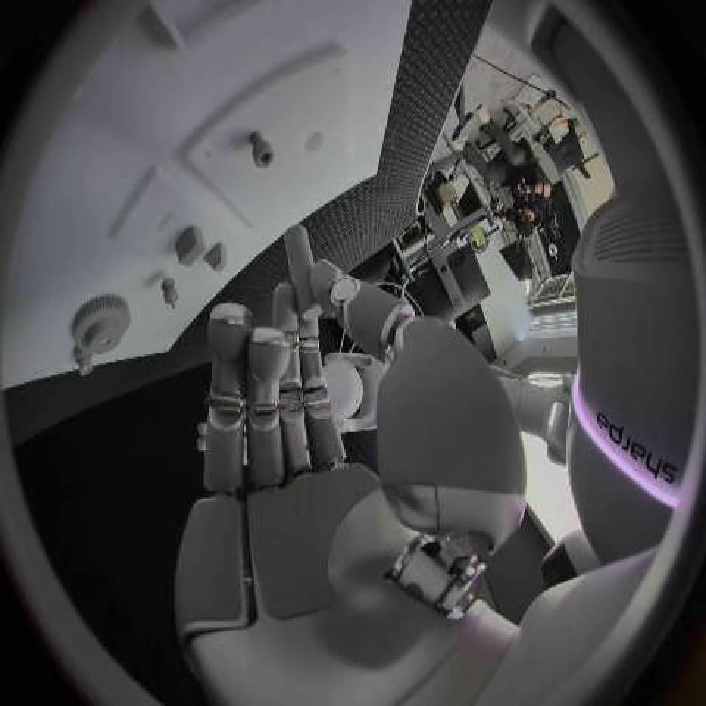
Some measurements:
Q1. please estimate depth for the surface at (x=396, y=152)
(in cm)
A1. Roughly 20.6 centimeters.

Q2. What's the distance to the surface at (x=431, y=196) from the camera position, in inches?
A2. The surface at (x=431, y=196) sits about 39.4 inches away.

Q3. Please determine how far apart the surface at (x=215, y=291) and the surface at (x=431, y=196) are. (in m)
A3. 1.244 meters

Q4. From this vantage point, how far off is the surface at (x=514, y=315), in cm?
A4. 256.5 centimeters from the camera.

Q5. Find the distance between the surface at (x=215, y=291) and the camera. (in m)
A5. Around 0.234 meters.

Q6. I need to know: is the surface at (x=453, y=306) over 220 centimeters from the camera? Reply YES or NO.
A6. NO

